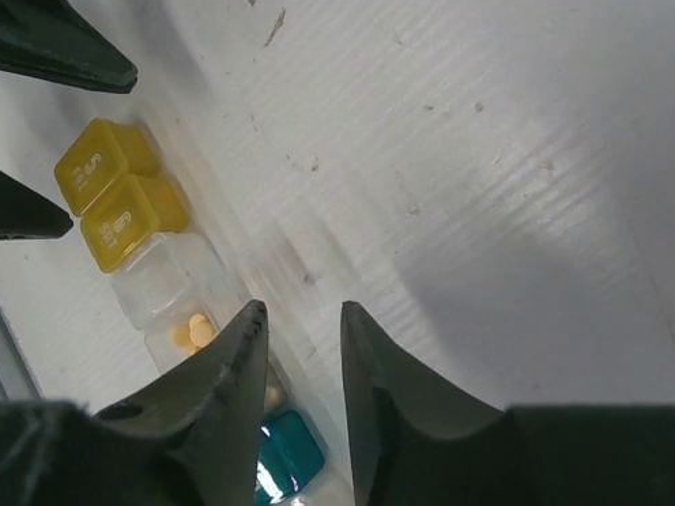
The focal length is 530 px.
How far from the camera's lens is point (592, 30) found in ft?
0.52

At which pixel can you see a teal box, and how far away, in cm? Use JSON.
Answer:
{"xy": [291, 453], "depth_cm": 19.4}

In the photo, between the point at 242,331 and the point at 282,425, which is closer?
the point at 242,331

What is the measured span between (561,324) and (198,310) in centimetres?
13.5

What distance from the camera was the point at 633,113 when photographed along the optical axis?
0.15m

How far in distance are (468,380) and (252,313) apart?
88mm

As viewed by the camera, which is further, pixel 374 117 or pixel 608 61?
pixel 374 117

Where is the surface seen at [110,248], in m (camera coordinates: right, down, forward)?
(-0.097, -0.002, 0.221)

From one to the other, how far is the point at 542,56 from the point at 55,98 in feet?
0.76

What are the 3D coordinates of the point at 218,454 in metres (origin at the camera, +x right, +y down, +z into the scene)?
(-0.016, 0.027, 0.071)

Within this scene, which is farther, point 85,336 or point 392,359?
point 85,336

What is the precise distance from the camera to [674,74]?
0.491 feet

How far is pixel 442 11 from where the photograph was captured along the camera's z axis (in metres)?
0.18

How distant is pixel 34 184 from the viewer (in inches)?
10.92

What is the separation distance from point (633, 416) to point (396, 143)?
0.16 m

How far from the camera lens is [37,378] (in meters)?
0.29

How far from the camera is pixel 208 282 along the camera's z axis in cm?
21.8

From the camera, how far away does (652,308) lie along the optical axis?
15.7 cm
